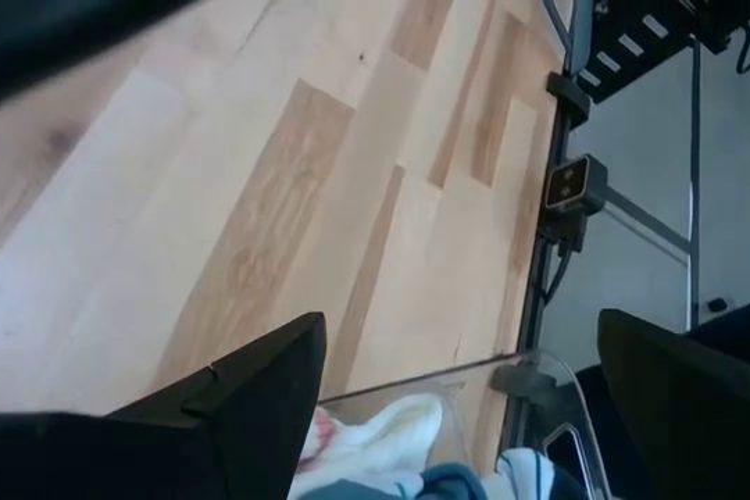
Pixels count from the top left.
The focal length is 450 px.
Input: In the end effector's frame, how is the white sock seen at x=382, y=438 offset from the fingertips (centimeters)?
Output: 3.3 centimeters to the left / 10.9 centimeters down / 8.5 centimeters forward
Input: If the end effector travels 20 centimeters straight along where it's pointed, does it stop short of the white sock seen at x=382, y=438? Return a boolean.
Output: false
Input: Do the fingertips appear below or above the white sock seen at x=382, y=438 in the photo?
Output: above
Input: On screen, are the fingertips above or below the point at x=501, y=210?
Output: below
